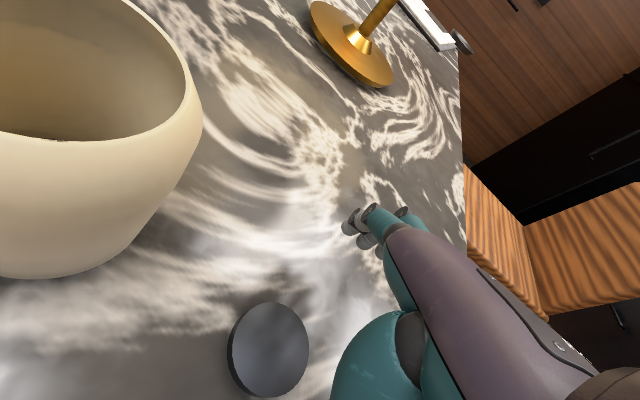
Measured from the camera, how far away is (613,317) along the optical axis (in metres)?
1.373

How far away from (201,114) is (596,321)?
1991mm

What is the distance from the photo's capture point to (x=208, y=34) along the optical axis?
1.066 feet

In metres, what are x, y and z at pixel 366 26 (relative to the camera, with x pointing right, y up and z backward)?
(0.081, 0.301, -0.507)

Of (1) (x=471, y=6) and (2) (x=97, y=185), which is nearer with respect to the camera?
(2) (x=97, y=185)

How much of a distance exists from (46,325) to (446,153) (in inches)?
24.73

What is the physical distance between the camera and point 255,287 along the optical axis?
0.213 meters

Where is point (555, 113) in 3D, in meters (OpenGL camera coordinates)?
(2.197, 0.807, -2.731)

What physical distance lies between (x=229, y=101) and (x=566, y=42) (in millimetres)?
3226

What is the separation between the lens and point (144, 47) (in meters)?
0.143

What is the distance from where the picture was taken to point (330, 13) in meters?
0.529

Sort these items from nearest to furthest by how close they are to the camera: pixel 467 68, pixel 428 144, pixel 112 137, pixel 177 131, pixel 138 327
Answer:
pixel 177 131
pixel 138 327
pixel 112 137
pixel 428 144
pixel 467 68

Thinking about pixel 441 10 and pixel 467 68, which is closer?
pixel 441 10

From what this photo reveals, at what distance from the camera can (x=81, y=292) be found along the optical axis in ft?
0.505

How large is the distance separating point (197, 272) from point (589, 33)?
3.379m

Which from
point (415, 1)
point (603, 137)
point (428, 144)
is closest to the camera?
point (428, 144)

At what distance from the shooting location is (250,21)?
393mm

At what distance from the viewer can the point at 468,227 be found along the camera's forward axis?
108.5 cm

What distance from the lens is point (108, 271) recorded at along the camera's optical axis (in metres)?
0.165

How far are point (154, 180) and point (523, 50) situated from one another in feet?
10.813

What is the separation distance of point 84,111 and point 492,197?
1.594 meters

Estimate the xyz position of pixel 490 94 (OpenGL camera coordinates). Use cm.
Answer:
(164.0, 101.5, -281.6)
